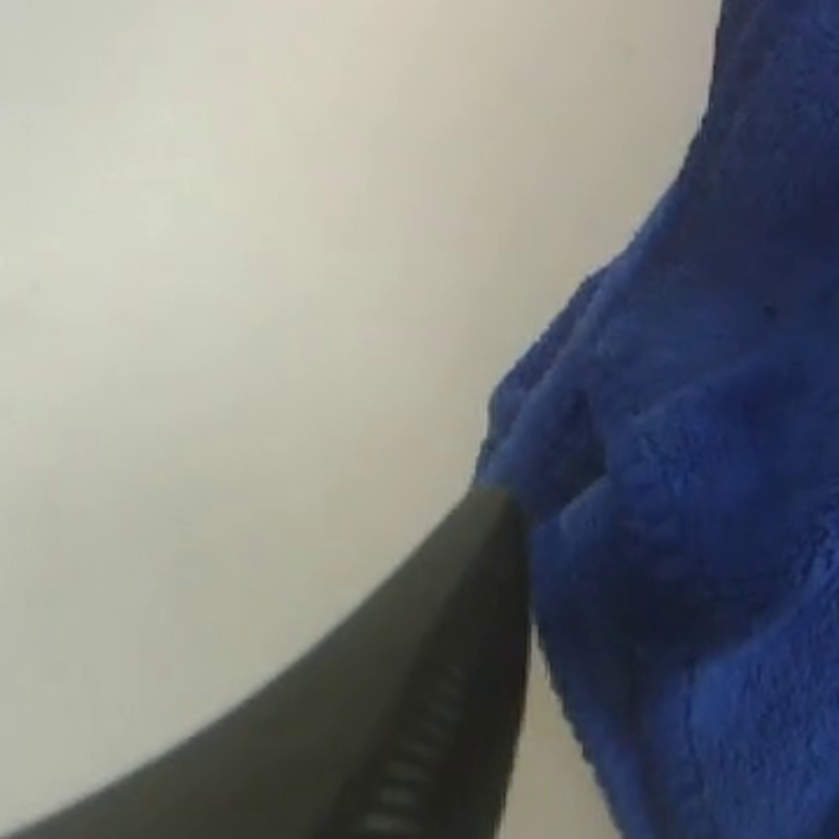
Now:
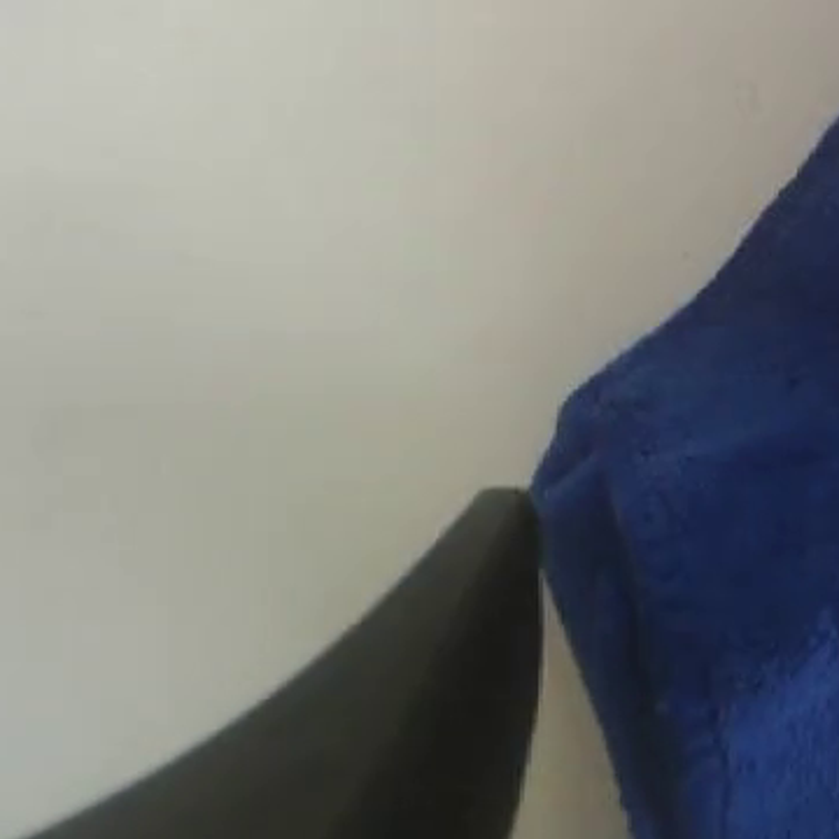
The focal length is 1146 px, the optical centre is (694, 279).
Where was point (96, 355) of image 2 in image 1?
[68, 430]
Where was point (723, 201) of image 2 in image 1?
[620, 161]
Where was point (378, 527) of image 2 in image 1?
[353, 542]
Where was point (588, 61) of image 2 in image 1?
[463, 55]
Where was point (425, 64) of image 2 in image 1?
[310, 93]
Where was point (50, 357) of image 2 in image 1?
[28, 440]
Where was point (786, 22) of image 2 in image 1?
out of view
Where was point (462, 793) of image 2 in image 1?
on the gripper
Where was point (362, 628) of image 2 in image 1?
on the gripper
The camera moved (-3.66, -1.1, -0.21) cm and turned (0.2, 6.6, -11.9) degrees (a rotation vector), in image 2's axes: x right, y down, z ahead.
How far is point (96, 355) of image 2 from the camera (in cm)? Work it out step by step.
Match in image 1: (68, 430)
Lens distortion: small
Without the rotation = (68, 430) rotated by (-0.2, -6.6, 11.9) degrees = (-135, 289)
Shift in x = -135 − 96 = -231 px
Pixels from centre = -135 − 694 = -829 px
Depth = (focal length × move right − pixels from centre × move ahead) / shift = (1146 × (-3.66) − (-829) × (-0.21)) / (-231) = (-4194.36 − 174.09) / (-231) = -4368.45 / (-231) = 18.9 cm
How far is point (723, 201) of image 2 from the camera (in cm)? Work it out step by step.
Match in image 1: (620, 161)
Lens distortion: small
Without the rotation = (620, 161) rotated by (-0.2, -6.6, 11.9) degrees = (513, 137)
Shift in x = 513 − 723 = -210 px
Pixels from centre = 513 − 694 = -181 px
Depth = (focal length × move right − pixels from centre × move ahead) / shift = (1146 × (-3.66) − (-181) × (-0.21)) / (-210) = (-4194.36 − 38.01) / (-210) = -4232.37 / (-210) = 20.2 cm
